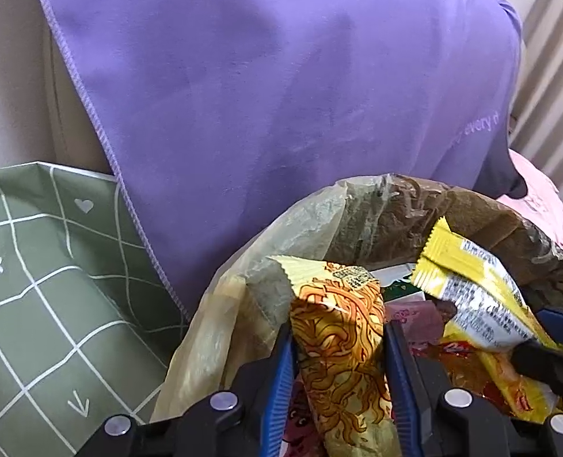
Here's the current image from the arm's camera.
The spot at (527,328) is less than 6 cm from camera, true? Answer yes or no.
no
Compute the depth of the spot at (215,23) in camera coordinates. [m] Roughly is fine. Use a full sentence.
The spot at (215,23) has a depth from the camera of 0.16 m.
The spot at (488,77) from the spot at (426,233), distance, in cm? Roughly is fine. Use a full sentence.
The actual distance between the spot at (488,77) and the spot at (426,233) is close to 47 cm.
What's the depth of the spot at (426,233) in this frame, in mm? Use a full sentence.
From the viewpoint of this photo, the spot at (426,233) is 188 mm away.
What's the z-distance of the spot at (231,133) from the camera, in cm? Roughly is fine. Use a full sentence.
The distance between the lens and the spot at (231,133) is 18 cm.
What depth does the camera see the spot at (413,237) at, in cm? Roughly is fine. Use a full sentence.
In camera coordinates, the spot at (413,237) has a depth of 19 cm.
